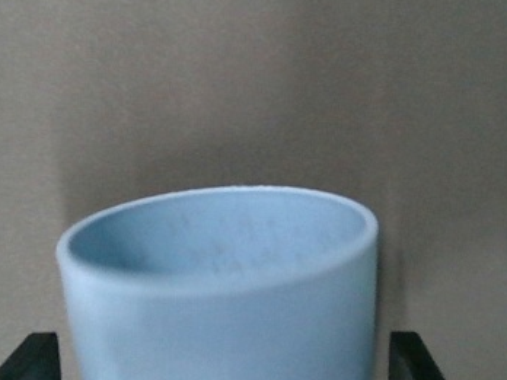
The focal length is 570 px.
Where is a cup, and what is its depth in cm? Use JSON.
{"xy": [220, 303], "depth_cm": 12.3}
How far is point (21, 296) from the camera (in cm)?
18.0
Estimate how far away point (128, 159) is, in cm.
18.0
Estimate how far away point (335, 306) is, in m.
0.140
